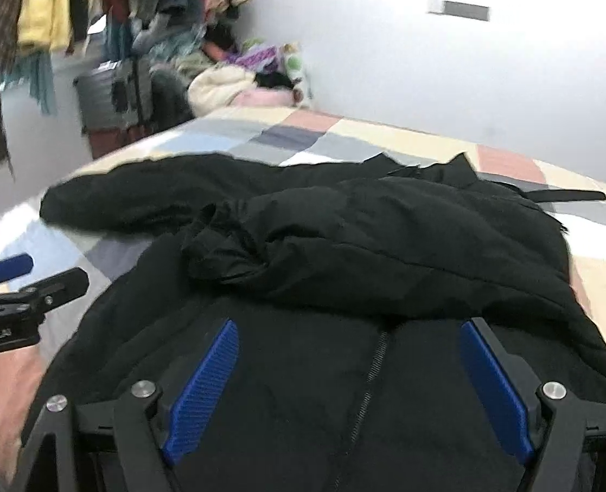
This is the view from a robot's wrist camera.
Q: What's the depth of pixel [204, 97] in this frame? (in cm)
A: About 177.0 centimeters
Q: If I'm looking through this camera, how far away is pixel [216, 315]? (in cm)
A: About 30.6 centimeters
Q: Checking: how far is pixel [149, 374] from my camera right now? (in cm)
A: About 23.7 centimeters
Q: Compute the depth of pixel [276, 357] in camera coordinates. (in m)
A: About 0.261 meters
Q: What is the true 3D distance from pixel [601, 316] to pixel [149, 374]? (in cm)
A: About 53.4 centimeters
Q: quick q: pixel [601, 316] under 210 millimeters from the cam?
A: No
